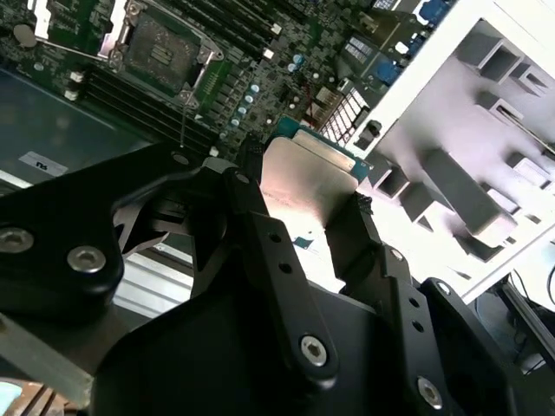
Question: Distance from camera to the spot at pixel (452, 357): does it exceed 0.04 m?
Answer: yes

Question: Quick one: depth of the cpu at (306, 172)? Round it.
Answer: approximately 0.14 m

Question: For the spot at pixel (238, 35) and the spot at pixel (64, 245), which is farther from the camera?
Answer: the spot at pixel (238, 35)

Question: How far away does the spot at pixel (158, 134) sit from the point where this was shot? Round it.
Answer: approximately 0.37 m

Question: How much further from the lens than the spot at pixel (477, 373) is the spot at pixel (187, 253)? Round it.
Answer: approximately 0.40 m

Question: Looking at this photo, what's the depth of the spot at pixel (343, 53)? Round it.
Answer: approximately 0.31 m

